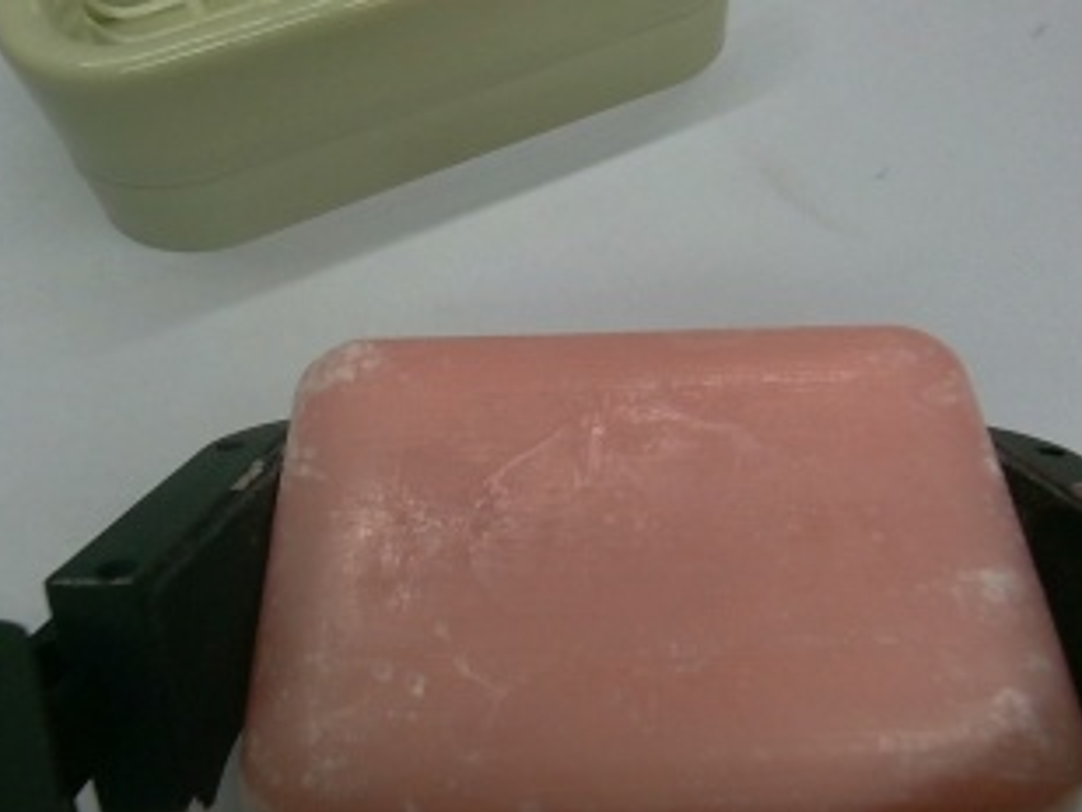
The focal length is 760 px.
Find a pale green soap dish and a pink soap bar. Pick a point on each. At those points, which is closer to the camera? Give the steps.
Pale green soap dish: pixel (243, 113), depth ≈ 11.1 cm
Pink soap bar: pixel (656, 614), depth ≈ 6.7 cm
Compare the depths: 6.7 < 11.1
Answer: pink soap bar
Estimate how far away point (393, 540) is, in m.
0.070
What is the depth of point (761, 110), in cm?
14.2
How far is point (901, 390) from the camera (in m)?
0.078
